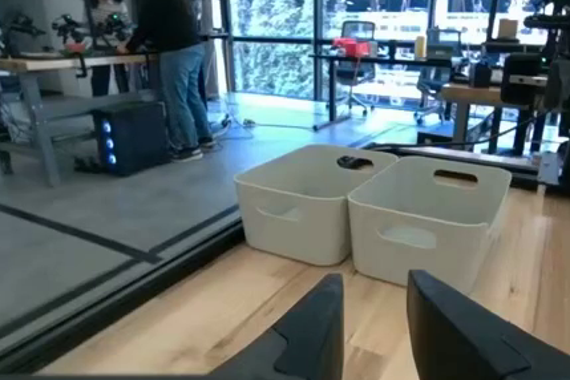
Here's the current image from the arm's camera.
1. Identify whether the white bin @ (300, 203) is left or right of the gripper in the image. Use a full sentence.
The white bin @ (300, 203) is positioned to the gripper's left.
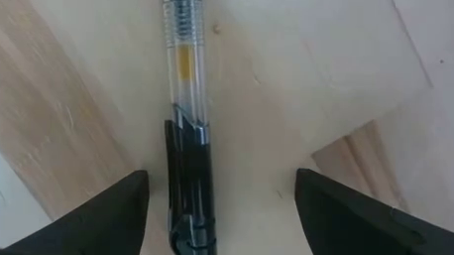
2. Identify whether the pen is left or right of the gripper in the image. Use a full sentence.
The pen is positioned to the gripper's left.
